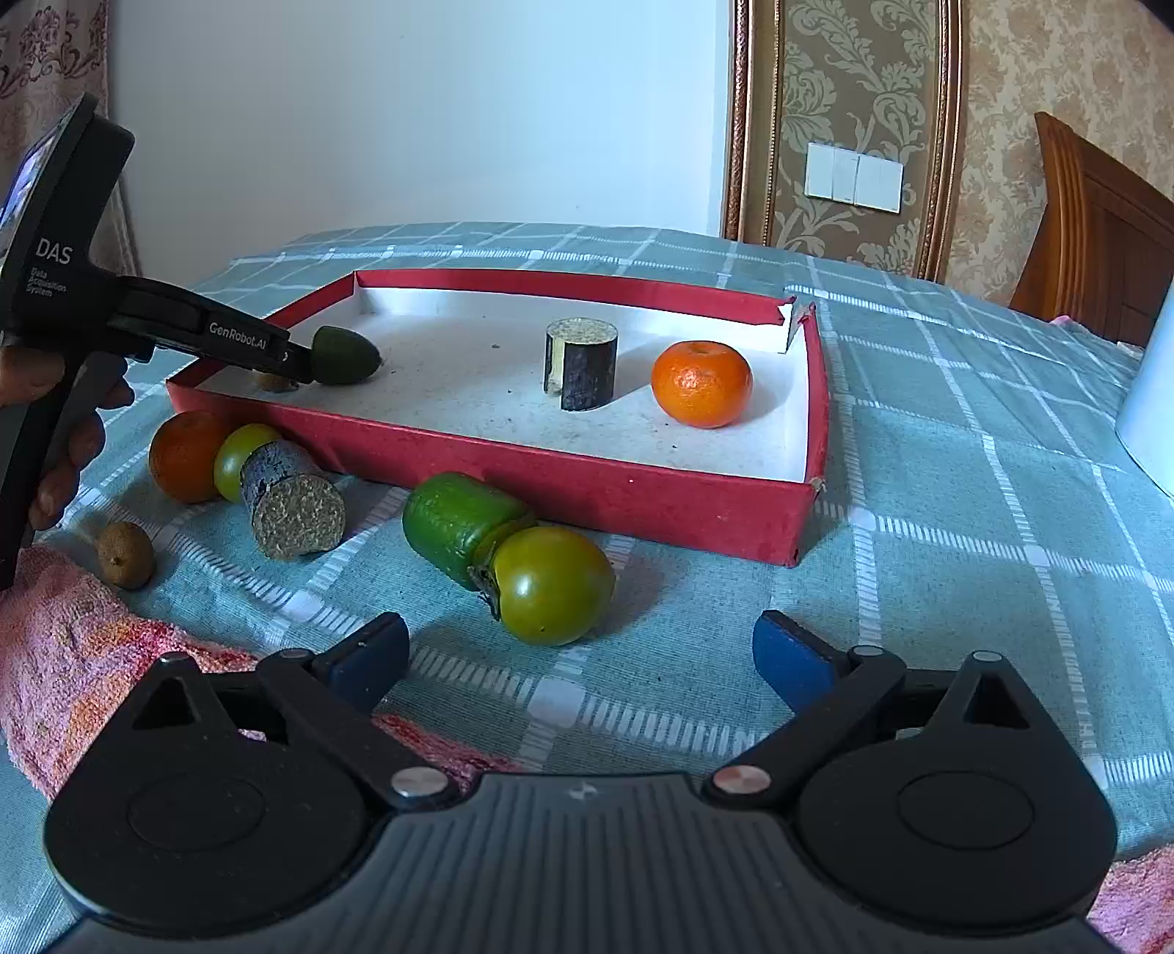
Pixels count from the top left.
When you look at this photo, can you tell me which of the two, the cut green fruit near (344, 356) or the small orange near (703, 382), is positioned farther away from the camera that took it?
cut green fruit
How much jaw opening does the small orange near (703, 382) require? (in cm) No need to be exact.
4
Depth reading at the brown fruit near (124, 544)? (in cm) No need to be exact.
15
